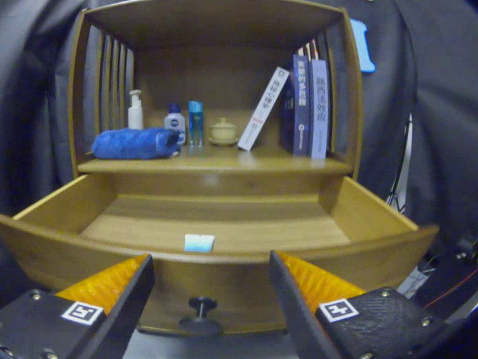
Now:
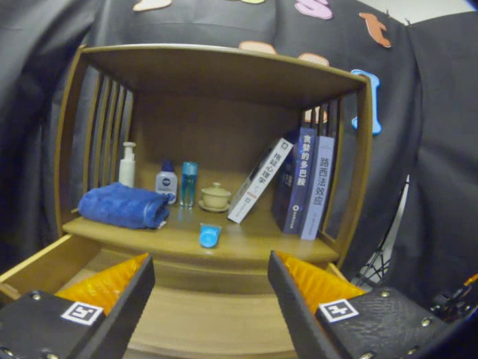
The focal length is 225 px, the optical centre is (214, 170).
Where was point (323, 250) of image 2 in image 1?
[336, 164]
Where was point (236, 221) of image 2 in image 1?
[246, 148]
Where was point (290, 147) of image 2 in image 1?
[287, 74]
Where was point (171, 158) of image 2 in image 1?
[176, 102]
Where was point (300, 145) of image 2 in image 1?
[295, 70]
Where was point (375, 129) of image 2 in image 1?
[368, 65]
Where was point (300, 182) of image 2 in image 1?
[301, 103]
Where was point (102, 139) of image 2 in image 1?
[109, 91]
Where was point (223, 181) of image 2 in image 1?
[229, 117]
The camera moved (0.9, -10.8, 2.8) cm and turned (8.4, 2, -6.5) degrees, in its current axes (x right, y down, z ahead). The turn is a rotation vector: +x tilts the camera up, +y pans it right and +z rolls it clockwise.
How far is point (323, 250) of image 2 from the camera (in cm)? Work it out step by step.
In image 1: (336, 164)
Lens distortion: too large to triangulate
Depth by eye ≈ 37.9 cm
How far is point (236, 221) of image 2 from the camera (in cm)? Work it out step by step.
In image 1: (246, 148)
Lens distortion: too large to triangulate
Depth by eye ≈ 52.2 cm
